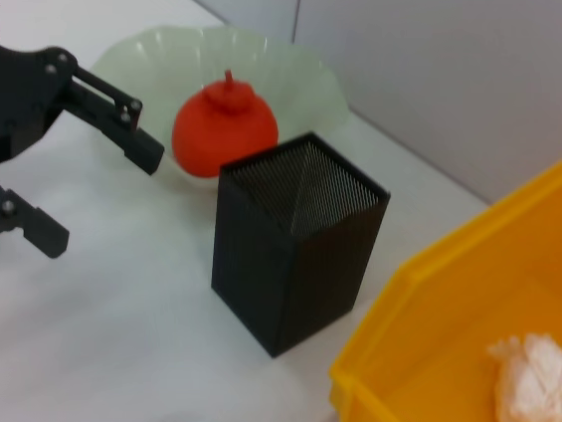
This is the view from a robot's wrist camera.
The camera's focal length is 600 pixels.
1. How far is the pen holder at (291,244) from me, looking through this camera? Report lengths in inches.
I'd estimate 12.1 inches.
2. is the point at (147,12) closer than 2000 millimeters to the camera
Yes.
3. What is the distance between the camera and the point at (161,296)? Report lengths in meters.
Roughly 0.408 meters from the viewpoint.
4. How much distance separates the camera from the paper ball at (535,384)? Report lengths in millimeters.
Its depth is about 349 millimeters.
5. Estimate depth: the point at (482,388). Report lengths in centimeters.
38.2 centimeters from the camera.
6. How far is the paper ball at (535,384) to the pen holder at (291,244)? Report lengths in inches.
The distance is about 6.6 inches.
